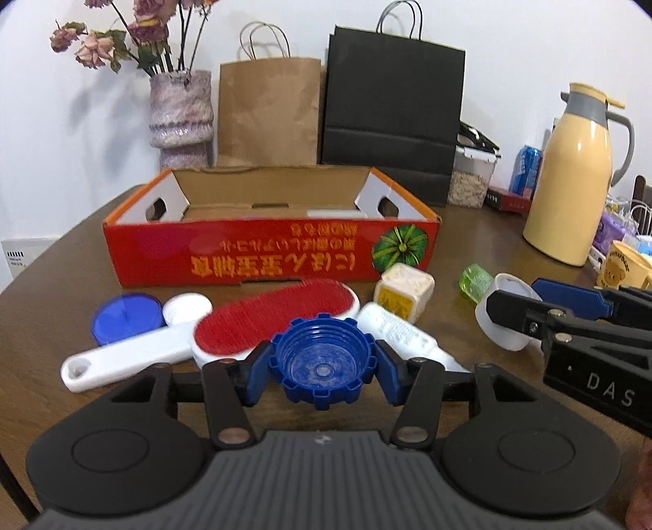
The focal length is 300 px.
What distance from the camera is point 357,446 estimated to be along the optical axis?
5.6cm

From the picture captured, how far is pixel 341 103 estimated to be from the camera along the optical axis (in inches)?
18.75

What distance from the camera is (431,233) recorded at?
288 millimetres

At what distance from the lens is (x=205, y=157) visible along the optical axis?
0.556 m

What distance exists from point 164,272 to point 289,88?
0.425 m

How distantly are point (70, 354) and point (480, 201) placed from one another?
71.9 centimetres

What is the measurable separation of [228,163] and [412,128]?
0.366 m

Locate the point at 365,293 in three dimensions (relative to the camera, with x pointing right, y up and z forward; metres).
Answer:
(0.040, -0.020, 0.291)

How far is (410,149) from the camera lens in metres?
0.517

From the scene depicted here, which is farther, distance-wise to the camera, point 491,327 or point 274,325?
point 274,325

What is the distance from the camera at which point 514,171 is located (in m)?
0.648

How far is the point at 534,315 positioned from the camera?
0.407ft

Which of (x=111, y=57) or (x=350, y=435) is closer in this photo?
(x=350, y=435)

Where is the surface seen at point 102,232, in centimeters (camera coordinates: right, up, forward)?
(-33.8, 6.0, 37.0)

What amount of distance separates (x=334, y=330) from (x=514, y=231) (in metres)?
0.507

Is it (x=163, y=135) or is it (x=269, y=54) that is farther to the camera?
(x=269, y=54)

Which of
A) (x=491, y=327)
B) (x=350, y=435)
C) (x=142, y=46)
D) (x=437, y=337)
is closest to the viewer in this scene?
(x=350, y=435)

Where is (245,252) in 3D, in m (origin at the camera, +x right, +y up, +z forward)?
(-0.070, 0.018, 0.266)

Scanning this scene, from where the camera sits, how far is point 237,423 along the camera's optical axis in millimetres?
65

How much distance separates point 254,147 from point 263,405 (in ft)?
1.639

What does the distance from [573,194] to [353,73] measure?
0.426m

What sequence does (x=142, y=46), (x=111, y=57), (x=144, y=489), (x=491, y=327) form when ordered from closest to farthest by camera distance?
(x=144, y=489)
(x=491, y=327)
(x=111, y=57)
(x=142, y=46)

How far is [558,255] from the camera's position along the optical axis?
40.2cm
